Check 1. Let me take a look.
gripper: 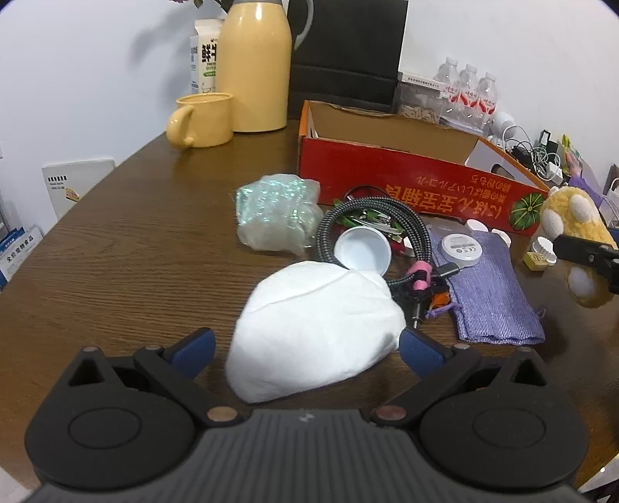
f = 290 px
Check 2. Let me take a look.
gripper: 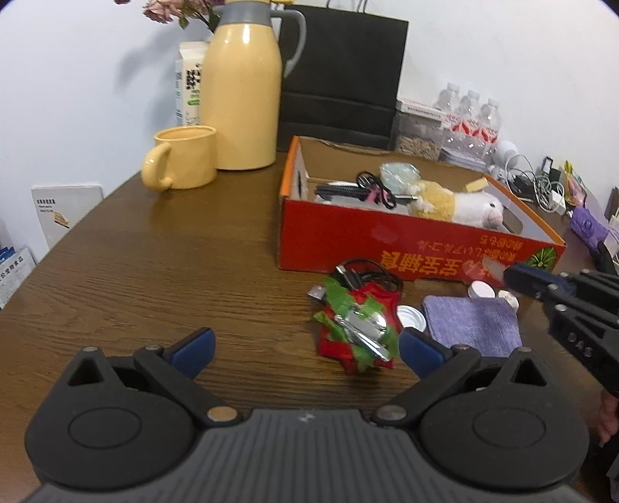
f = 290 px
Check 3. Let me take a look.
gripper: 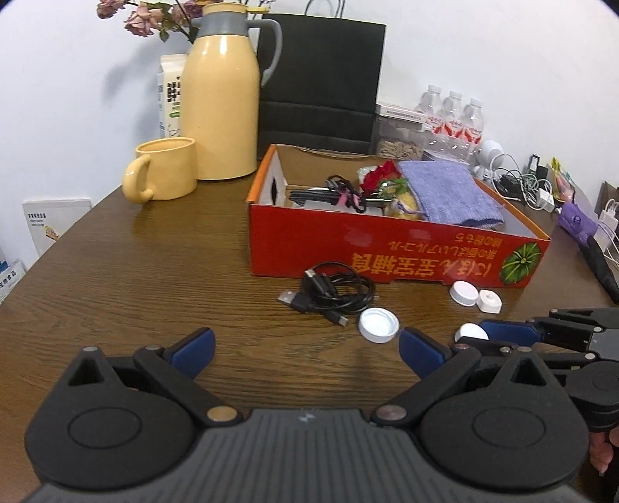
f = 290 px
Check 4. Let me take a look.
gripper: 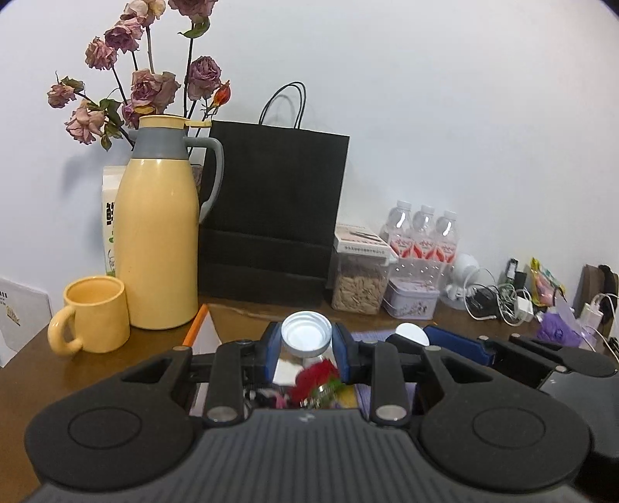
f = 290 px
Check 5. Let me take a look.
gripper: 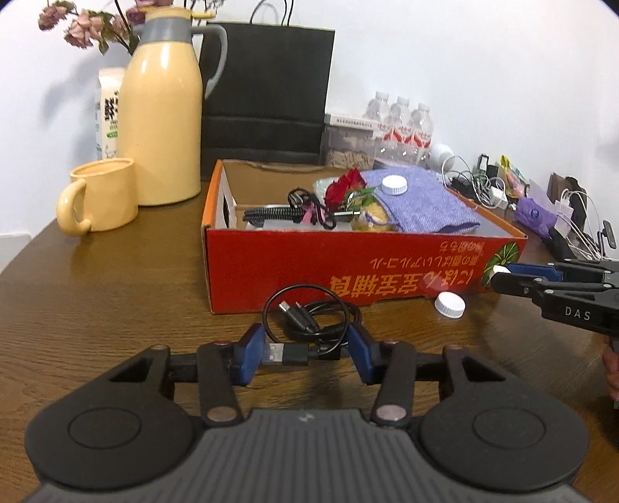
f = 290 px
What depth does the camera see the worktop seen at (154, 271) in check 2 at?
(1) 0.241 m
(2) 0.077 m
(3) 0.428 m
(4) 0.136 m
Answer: (1) 0.241 m
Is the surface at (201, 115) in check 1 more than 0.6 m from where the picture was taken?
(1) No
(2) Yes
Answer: (1) No
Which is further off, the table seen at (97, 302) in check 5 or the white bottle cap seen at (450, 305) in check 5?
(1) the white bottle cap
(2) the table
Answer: (1) the white bottle cap
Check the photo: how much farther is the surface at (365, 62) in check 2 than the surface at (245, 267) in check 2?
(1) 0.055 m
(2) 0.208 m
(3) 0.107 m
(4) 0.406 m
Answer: (2) 0.208 m
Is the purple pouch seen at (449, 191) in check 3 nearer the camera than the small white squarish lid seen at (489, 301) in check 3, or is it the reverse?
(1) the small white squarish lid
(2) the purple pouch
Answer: (1) the small white squarish lid
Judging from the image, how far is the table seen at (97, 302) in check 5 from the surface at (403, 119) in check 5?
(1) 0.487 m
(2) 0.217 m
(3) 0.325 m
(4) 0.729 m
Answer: (4) 0.729 m
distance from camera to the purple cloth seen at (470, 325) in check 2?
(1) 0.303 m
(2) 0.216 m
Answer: (2) 0.216 m
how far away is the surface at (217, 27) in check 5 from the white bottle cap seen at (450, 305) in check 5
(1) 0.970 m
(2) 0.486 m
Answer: (2) 0.486 m
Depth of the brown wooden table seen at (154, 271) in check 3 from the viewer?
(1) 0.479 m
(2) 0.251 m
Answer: (2) 0.251 m
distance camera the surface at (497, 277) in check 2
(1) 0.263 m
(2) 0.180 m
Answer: (1) 0.263 m
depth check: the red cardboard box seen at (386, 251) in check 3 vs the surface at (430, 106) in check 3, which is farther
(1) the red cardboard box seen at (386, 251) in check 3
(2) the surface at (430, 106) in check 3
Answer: (2) the surface at (430, 106) in check 3
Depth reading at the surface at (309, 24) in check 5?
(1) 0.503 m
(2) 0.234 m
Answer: (1) 0.503 m
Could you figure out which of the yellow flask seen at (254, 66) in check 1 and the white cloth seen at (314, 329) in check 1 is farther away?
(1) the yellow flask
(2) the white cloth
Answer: (1) the yellow flask
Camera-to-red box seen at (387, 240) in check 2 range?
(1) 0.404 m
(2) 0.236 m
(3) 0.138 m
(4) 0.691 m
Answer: (2) 0.236 m
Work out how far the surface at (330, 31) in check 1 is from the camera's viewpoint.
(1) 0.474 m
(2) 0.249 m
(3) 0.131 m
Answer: (1) 0.474 m
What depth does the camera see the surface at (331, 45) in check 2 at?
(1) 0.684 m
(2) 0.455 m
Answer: (2) 0.455 m
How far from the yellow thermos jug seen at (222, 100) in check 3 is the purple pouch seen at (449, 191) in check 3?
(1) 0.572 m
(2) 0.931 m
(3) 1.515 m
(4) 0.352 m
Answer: (4) 0.352 m
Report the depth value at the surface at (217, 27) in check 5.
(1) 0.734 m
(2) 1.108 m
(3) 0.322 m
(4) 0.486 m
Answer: (3) 0.322 m
